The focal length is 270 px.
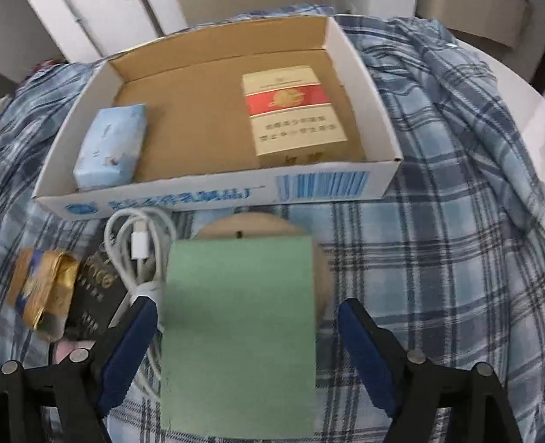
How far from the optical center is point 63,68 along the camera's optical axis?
0.927 ft

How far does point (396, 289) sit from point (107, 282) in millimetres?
163

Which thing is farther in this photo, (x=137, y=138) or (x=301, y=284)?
(x=137, y=138)

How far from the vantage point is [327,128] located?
15.6 cm

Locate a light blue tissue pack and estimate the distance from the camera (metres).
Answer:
(112, 148), 0.161 metres

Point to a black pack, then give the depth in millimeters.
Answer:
(96, 291), 127 millimeters

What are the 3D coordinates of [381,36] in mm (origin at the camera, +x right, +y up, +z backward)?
(115, 185, -210)

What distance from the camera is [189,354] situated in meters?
0.104

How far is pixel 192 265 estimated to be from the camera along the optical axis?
0.403 ft

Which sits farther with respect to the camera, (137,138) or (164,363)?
(137,138)

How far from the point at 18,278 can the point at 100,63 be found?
316mm

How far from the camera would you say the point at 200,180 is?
135 millimetres

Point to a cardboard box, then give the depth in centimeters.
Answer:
(224, 194), 15.0 centimeters

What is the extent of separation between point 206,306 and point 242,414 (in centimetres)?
5.2

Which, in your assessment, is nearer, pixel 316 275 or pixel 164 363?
pixel 164 363

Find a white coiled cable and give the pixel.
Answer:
[140, 242]

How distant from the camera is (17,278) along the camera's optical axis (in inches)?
5.17

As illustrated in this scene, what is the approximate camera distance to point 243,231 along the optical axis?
0.464ft

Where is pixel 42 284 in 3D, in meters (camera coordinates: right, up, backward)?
(-0.138, -0.038, -0.116)

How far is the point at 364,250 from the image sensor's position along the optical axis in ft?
0.485

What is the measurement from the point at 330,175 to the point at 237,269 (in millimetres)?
65
